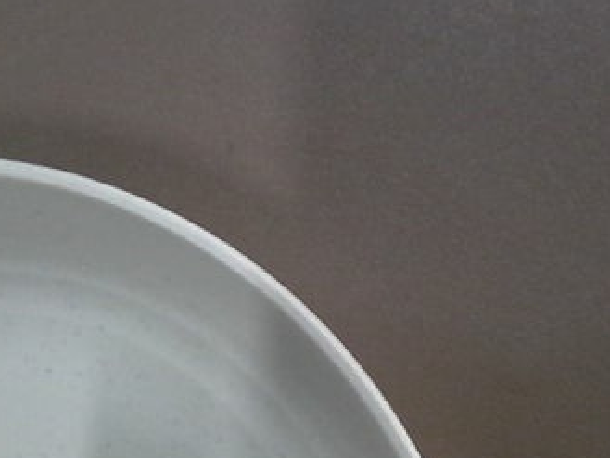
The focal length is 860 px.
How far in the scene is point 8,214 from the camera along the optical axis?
6.49 inches

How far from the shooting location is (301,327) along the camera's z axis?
0.492 ft

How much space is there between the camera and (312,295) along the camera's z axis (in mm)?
173

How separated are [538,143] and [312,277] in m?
0.052

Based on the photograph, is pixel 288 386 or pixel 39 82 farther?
pixel 39 82

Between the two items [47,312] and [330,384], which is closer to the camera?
[330,384]

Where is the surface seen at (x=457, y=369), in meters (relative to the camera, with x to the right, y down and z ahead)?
(0.030, 0.028, 0.167)

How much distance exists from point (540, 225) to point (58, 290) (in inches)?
3.80

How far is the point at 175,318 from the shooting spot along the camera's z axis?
167mm

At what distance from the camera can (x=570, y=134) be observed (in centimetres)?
16.8

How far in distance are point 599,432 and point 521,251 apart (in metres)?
0.038

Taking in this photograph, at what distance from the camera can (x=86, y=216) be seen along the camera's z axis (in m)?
0.161

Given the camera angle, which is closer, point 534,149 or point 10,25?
point 534,149

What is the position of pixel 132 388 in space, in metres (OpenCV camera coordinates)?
(-0.035, 0.032, 0.171)

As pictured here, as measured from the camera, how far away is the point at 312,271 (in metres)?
0.174

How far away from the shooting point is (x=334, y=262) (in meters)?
0.173

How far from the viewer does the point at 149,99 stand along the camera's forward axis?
18.3 cm

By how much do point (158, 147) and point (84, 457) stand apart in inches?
2.57

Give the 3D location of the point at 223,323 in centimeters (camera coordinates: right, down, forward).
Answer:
(-1.5, 1.8, 16.1)

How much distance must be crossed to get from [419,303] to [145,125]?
0.223 feet
